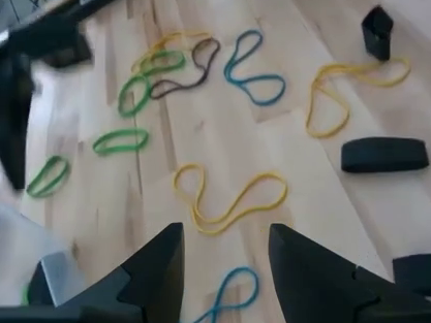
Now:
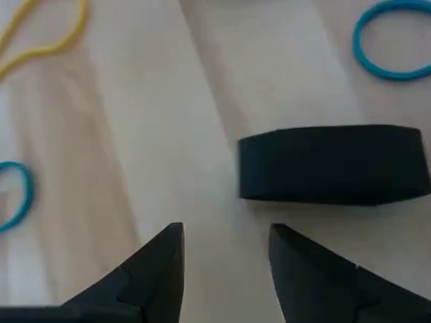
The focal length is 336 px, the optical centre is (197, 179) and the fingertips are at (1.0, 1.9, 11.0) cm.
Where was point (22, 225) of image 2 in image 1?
[252, 305]
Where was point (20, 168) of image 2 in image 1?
[250, 272]
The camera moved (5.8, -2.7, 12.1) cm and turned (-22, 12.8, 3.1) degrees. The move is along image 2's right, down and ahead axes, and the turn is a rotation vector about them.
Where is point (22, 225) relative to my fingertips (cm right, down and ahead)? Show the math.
Match in image 1: (252, 305)
Lens distortion: small
Without the rotation = (252, 305) rotated by (22, -12.8, -3.1) degrees = (177, 169)
Parallax in x = 177 - 22 = 155 px
Pixels from centre = 177 - 197 = -20 px
Depth = (focal length * move right - pixels from centre * move ahead) / parallax = (336 * 5.8 - (-20) * 12.1) / 155 = (1948.8 - (-242)) / 155 = 2190.8 / 155 = 14.1 cm
Right of the camera = (x - centre x) * depth / focal length = (22 - 197) * 14.1 / 336 = -7.3 cm
Down from the camera = (y - centre y) * depth / focal length = (225 - 179) * 14.1 / 336 = 1.9 cm
Offset = (right, down, depth) - fingertips = (-7.3, 1.9, 14.1) - (1.0, 1.9, 11.0) = (-8.3, 0.0, 3.1) cm
Between the fingers? no
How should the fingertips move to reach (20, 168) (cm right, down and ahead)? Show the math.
Match in image 1: (250, 272)
Lens distortion: small
Without the rotation = (250, 272) rotated by (22, -12.8, -3.1) degrees = (174, 139)
Parallax in x = 174 - 20 = 154 px
Pixels from centre = 174 - 197 = -23 px
Depth = (focal length * move right - pixels from centre * move ahead) / parallax = (336 * 5.8 - (-23) * 12.1) / 154 = (1948.8 - (-278.3)) / 154 = 2227.1 / 154 = 14.5 cm
Right of the camera = (x - centre x) * depth / focal length = (20 - 197) * 14.5 / 336 = -7.6 cm
Down from the camera = (y - centre y) * depth / focal length = (168 - 179) * 14.5 / 336 = -0.5 cm
Offset = (right, down, depth) - fingertips = (-7.6, -0.5, 14.5) - (1.0, 1.9, 11.0) = (-8.6, -2.4, 3.5) cm
Between the fingers? no
